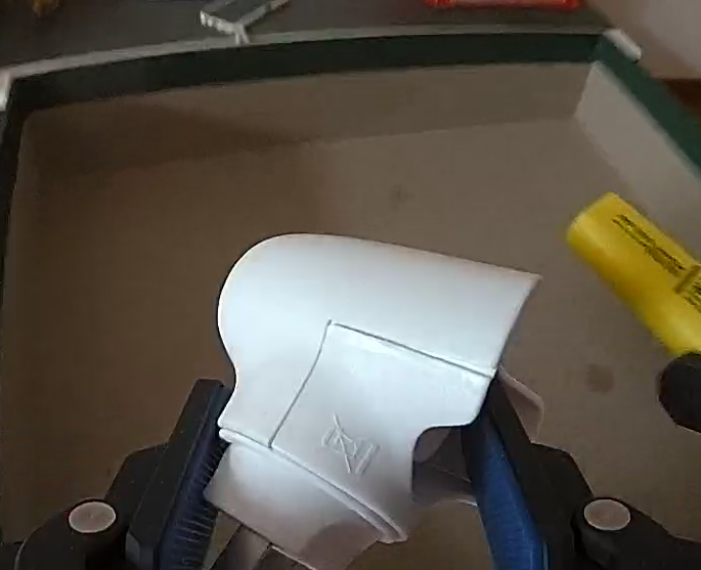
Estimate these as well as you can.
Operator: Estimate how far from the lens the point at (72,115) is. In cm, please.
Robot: About 23.0 cm.
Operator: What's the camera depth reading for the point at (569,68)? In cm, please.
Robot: About 29.3 cm.
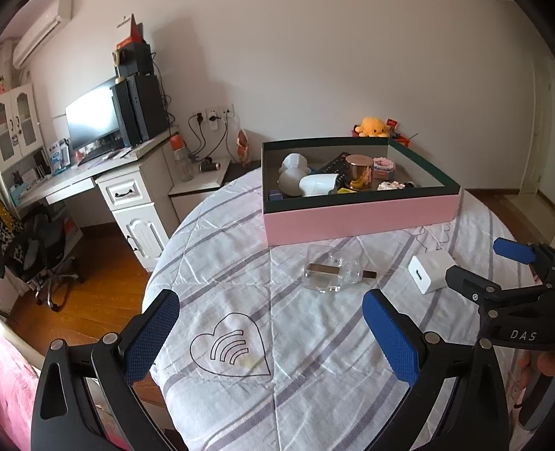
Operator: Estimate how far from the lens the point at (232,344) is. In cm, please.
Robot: About 16.0 cm.
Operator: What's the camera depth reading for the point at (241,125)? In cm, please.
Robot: About 123.0 cm.
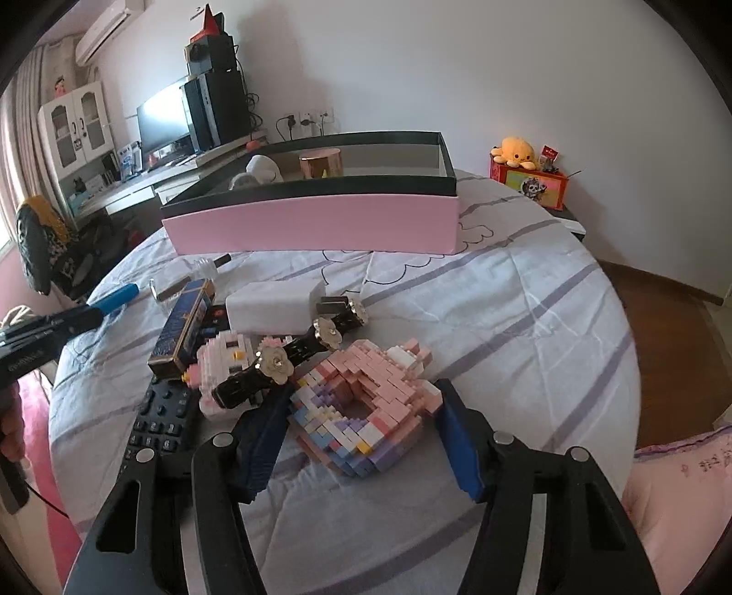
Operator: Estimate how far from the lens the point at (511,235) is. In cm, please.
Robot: About 20.9 cm.
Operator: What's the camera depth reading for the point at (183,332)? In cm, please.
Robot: About 13.1 cm.
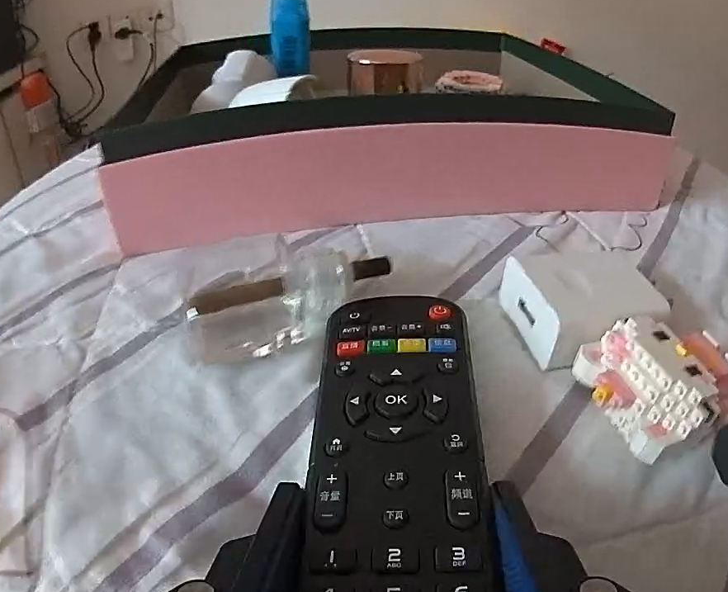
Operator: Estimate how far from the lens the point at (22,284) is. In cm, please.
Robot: About 19.4 cm.
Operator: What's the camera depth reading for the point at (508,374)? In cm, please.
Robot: About 15.1 cm.
